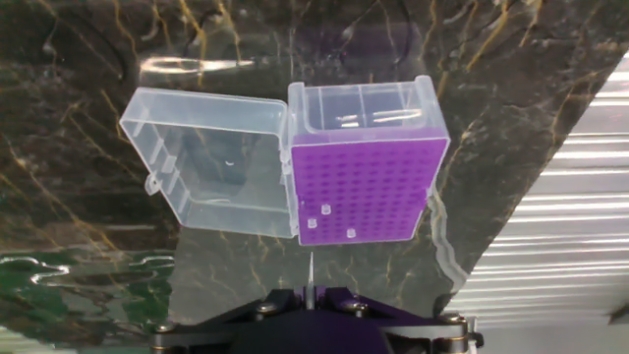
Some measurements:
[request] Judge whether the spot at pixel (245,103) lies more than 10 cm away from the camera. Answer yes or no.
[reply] yes
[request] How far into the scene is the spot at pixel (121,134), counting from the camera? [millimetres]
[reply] It's about 276 mm away.
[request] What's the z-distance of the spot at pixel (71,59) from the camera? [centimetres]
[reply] Roughly 22.5 cm from the viewpoint.
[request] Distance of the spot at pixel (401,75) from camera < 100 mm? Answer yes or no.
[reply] no
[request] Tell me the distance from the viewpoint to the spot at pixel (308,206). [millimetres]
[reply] Around 272 mm.
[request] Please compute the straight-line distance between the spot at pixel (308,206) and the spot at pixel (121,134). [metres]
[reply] They're about 0.124 m apart.
